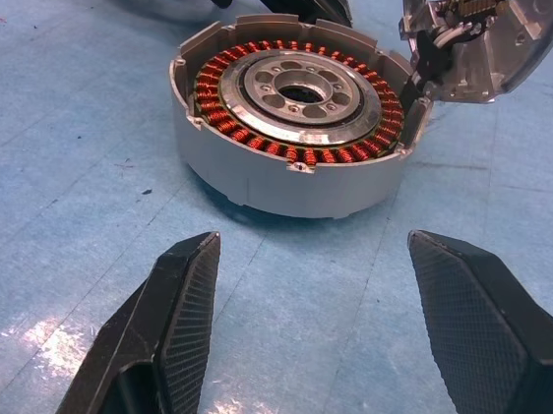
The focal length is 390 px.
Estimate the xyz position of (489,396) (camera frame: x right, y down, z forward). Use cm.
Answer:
(3.7, 3.3, 6.9)

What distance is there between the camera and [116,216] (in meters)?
0.14

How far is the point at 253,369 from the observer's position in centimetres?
11.2

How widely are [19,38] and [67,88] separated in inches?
2.00

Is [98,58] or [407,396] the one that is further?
[98,58]

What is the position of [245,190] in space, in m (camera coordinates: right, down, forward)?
(-0.010, -0.005, 0.129)

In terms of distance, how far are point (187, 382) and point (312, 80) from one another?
0.411ft

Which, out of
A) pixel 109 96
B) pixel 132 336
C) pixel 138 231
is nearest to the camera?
pixel 132 336

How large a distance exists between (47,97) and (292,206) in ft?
0.40

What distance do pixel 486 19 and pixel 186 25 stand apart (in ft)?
0.54

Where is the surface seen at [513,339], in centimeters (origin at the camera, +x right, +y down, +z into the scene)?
(3.8, 2.1, 6.3)

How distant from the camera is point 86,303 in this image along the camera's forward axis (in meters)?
0.12

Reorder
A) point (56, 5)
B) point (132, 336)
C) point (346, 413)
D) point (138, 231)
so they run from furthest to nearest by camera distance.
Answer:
point (56, 5) > point (138, 231) > point (346, 413) > point (132, 336)

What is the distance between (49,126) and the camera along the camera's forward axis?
157 millimetres

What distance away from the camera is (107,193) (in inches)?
5.55

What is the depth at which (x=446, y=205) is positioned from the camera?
6.37 inches

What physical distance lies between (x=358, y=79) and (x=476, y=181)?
0.232 ft

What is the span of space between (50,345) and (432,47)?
15.7 centimetres

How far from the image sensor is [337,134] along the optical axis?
0.14 metres

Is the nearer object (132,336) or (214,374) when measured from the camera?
(132,336)

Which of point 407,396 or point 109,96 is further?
point 109,96

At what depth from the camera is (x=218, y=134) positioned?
119 mm

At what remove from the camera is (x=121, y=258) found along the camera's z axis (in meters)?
0.13
